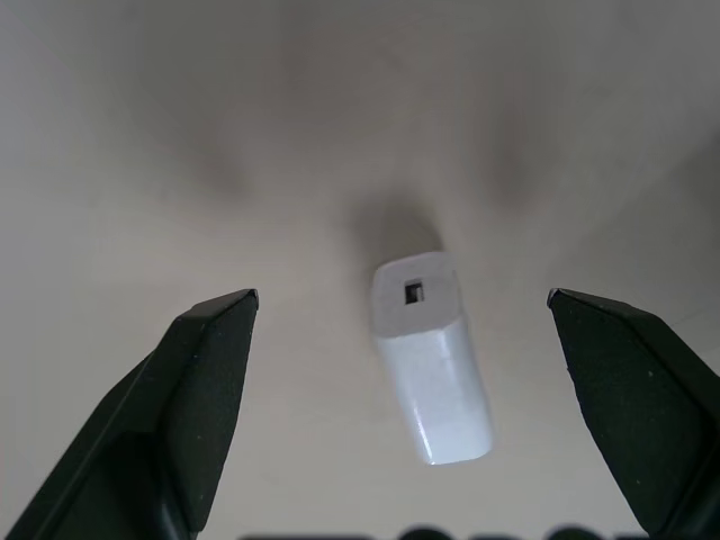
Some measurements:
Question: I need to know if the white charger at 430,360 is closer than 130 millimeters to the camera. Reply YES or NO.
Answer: YES.

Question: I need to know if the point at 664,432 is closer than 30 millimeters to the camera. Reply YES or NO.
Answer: NO.

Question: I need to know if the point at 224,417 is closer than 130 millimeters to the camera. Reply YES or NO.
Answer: YES.

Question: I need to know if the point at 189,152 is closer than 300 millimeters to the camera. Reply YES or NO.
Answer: YES.

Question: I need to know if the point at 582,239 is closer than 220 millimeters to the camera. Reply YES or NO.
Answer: YES.

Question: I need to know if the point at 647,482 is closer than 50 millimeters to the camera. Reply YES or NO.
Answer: NO.

